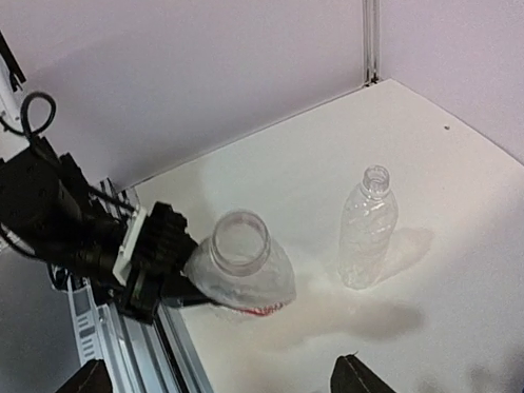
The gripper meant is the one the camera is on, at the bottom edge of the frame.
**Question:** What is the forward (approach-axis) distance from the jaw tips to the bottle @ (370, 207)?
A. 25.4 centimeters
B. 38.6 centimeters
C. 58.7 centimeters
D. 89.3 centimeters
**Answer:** A

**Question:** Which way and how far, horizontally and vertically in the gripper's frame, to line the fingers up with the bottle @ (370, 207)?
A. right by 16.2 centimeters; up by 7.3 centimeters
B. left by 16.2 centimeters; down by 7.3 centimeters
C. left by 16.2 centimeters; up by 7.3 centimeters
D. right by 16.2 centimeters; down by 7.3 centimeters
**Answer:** D

